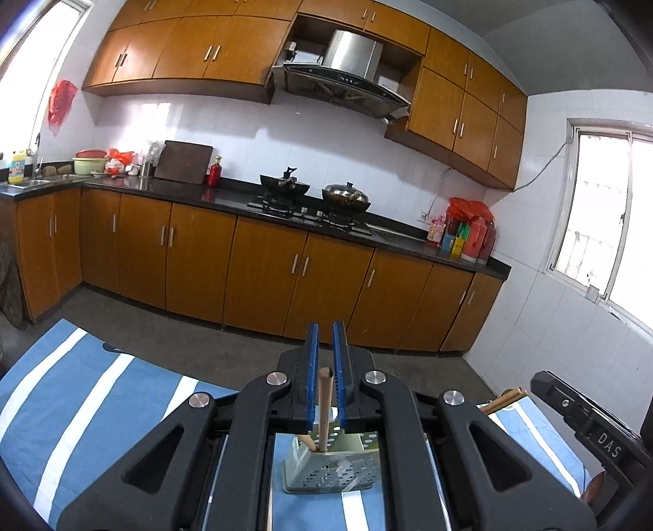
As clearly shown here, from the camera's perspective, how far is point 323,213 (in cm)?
149.0

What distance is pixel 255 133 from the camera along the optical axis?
1.580m

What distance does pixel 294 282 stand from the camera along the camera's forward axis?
1.382 metres

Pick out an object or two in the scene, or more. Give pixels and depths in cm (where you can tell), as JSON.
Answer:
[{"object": "holder", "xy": [331, 466], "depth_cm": 19.5}, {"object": "wooden stick", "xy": [325, 409]}, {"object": "blue cloth", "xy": [82, 409]}]

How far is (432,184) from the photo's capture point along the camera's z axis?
1.886 meters

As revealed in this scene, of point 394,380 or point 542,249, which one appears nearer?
point 394,380

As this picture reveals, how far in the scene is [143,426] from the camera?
0.227 metres

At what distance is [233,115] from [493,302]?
2.443m

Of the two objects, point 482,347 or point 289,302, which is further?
point 482,347

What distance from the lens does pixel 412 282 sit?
1494 mm

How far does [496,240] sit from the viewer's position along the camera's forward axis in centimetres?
178.5

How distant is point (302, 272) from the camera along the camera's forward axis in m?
1.369

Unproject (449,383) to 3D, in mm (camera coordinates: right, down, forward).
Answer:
(873, 834, 1488)

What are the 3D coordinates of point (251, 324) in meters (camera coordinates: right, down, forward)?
(-0.447, 0.356, 1.441)

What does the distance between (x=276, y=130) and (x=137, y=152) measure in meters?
1.131

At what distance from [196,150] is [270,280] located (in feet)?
3.643

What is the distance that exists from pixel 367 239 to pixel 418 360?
1021mm

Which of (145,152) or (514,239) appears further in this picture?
(514,239)
